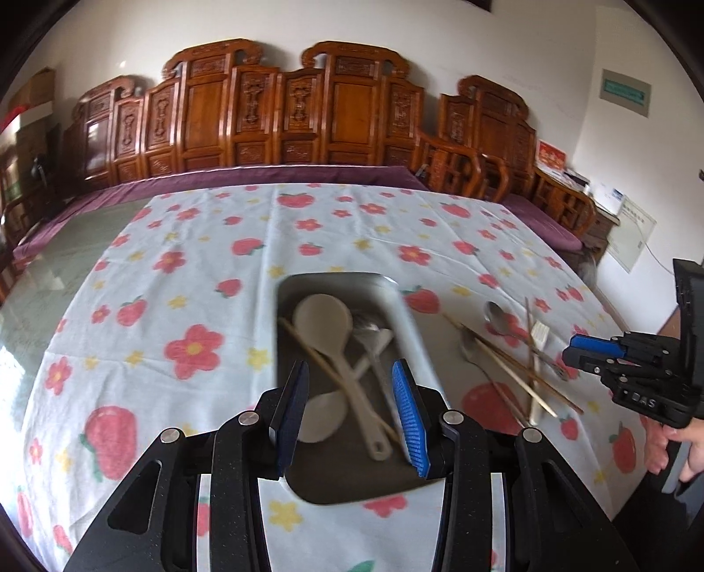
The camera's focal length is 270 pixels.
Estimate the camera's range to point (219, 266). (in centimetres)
~34.5 centimeters

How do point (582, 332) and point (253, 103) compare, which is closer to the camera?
point (582, 332)

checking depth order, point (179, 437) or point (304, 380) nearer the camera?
point (179, 437)

